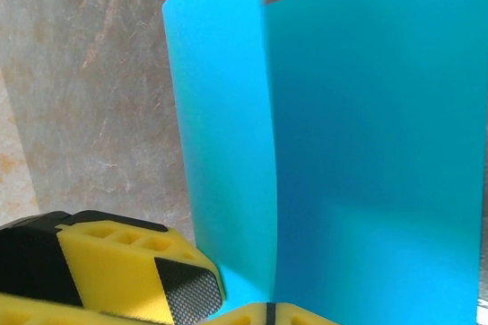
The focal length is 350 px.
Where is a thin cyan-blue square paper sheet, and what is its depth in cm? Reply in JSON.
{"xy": [333, 101], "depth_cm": 11.6}
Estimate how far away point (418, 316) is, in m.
0.112
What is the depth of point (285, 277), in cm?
15.1
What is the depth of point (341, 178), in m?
0.121
